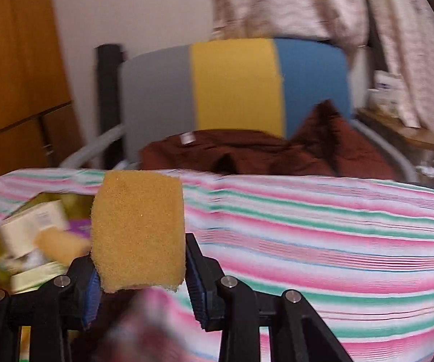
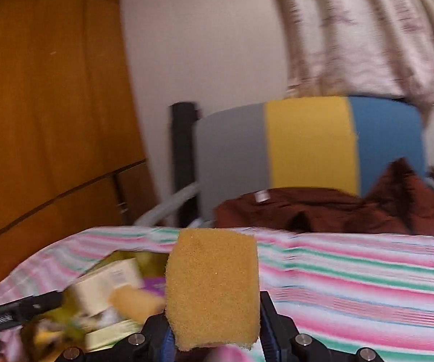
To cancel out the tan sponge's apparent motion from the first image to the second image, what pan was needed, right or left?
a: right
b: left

a

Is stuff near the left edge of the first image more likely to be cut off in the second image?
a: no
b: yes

a

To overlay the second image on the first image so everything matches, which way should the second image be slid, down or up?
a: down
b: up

b

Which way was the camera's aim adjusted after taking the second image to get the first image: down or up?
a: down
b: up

a

